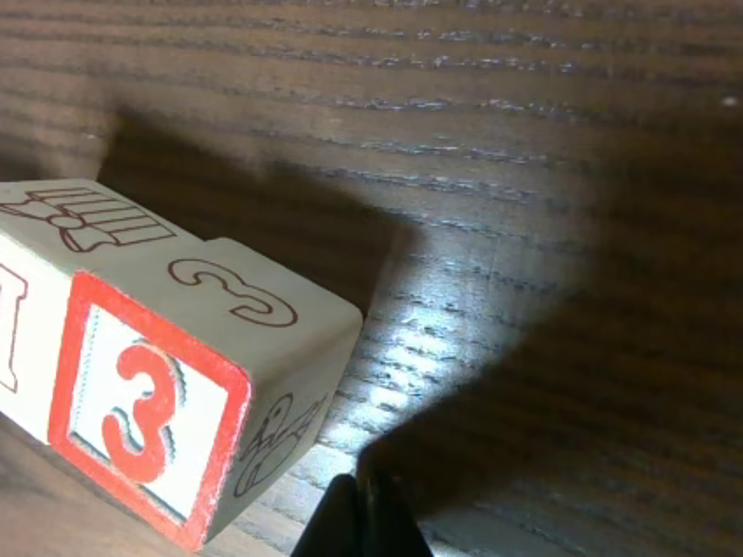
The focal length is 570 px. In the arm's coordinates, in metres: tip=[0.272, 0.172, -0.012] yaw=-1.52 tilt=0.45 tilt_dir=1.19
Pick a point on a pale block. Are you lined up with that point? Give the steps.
Pale block: at (20, 233)
Going straight down, the gripper lands at: (363, 508)
Error right in the picture ≈ -0.040 m
Error up in the picture ≈ 0.048 m
Picture right, in the arm's axes = (cos(yaw), sin(yaw)) = (cos(-1.52), sin(-1.52)) = (0.051, -0.999)
Picture up, in the arm's axes = (-sin(yaw), cos(yaw)) = (0.999, 0.051)
Move = error right × picture right + error up × picture up = -0.040 × (0.051, -0.999) + 0.048 × (0.999, 0.051) = (0.046, 0.042) m
Goal = tip + move = (0.272, 0.172) + (0.046, 0.042) = (0.318, 0.214) m
Distance to move = √(0.046² + 0.042²) = 0.062 m
Lined up (within 0.02 m)? 0.062 ≥ 0.02, so no
